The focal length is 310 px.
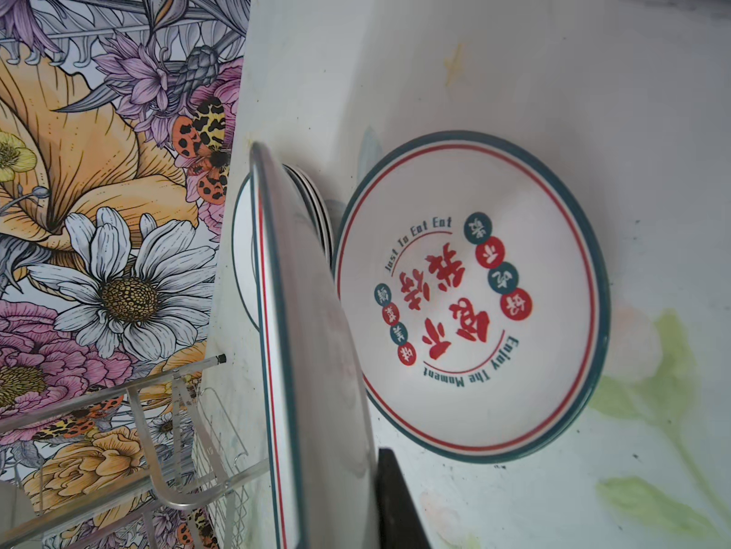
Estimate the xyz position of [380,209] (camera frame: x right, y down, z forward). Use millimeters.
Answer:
(11, -46, 243)

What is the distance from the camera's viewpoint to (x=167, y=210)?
19.23 inches

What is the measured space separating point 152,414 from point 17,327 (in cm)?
38.0

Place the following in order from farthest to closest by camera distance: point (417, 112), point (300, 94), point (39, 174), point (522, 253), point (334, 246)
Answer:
point (39, 174) > point (300, 94) > point (334, 246) > point (417, 112) > point (522, 253)

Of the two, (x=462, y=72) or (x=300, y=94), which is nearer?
(x=462, y=72)

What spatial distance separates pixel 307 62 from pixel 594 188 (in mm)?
283

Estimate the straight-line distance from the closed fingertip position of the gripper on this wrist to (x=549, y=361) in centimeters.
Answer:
13.1

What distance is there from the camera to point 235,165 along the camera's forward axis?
1.522ft

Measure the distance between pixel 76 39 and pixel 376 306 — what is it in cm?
41.6

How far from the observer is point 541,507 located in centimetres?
18.7

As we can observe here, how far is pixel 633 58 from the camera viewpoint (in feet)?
0.476

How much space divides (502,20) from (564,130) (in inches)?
2.84

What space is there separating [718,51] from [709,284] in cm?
8.6

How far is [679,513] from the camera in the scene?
14.2 cm

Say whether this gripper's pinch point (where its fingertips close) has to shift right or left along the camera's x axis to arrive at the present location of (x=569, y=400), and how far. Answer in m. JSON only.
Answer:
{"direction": "right", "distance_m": 0.105}

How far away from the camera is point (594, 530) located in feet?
0.549

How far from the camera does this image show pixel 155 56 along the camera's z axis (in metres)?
0.382

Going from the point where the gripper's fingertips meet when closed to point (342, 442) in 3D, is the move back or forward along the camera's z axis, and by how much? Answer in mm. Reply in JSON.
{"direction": "back", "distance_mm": 32}

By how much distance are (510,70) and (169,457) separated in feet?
3.800

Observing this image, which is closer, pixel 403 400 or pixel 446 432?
pixel 446 432

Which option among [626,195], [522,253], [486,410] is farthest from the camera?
[486,410]

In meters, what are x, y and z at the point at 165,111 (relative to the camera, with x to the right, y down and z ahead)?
(-0.268, -0.202, 0.418)

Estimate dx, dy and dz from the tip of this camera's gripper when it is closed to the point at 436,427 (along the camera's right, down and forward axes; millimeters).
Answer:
(53, 48, 125)

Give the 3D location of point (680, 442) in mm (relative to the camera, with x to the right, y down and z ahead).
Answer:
(146, 72, 140)

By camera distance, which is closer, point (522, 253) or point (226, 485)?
point (522, 253)

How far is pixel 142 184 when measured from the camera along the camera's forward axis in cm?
44.7

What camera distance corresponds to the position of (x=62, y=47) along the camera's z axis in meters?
0.333
